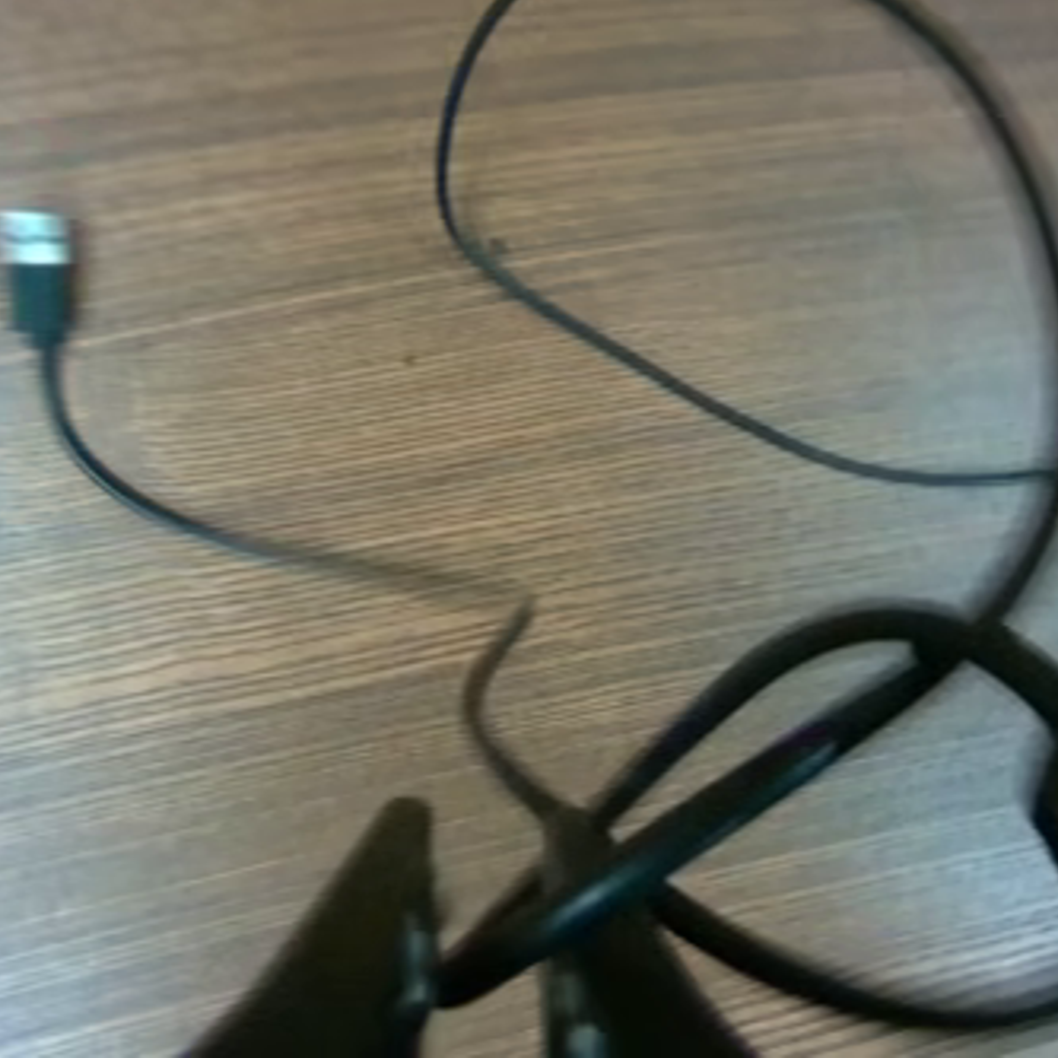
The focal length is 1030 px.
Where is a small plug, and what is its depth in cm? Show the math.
Pixel: (33, 230)
Opposite edges: (33, 212), (45, 348)
Size in pixels = √((45 − 33)² + (348 − 212)²) = 137 px
True size ≈ 3.6 cm
Distance from the camera = focal length × true size / size in pixels = 1030 × 3.6 / 137 = 27.1 cm
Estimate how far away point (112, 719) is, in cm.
28.0
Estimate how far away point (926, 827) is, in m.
0.328
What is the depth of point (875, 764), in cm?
32.3
